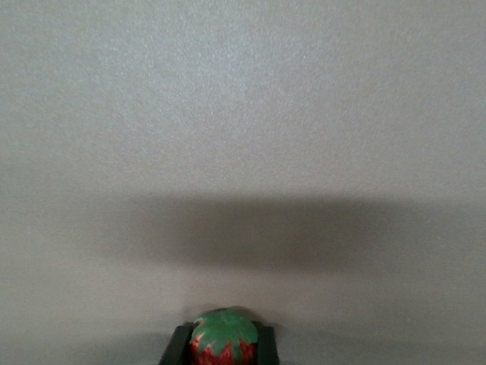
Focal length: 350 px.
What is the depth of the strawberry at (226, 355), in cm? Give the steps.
Real size ≈ 2.5 cm
Edge pixels: (190, 354), (255, 356)
Apparent size = √((255 - 190)² + (356 - 354)²) = 65 px
Depth = focal length × real size / apparent size = 350 × 2.5 / 65 = 13.5 cm
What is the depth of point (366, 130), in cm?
14.1
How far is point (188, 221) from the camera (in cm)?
15.0
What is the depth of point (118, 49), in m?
0.14
